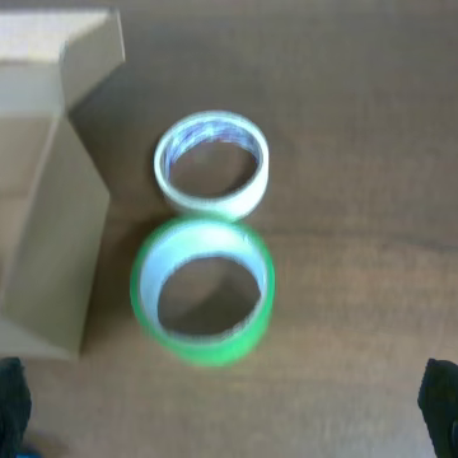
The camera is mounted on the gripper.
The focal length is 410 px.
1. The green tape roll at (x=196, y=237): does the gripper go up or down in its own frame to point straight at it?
down
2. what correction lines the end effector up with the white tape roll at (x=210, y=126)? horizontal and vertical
left by 0.7 inches; up by 0.1 inches
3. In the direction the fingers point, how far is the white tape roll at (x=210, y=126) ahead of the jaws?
approx. 11.2 inches
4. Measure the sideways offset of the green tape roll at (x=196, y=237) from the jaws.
left by 0.9 inches
